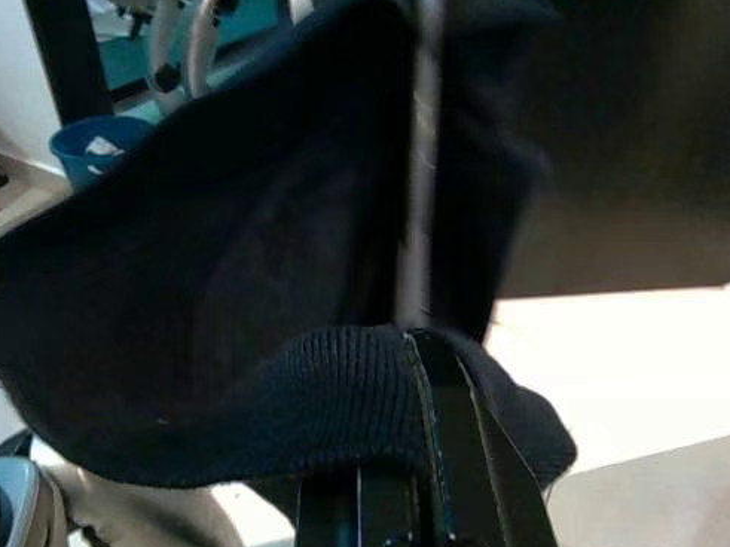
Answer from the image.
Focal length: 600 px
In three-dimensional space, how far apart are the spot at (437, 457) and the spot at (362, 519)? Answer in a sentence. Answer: I get 1.1 centimetres.
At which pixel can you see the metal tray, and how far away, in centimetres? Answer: I can't answer that: there isn't a metal tray in the photo.
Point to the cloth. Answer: (366, 384)
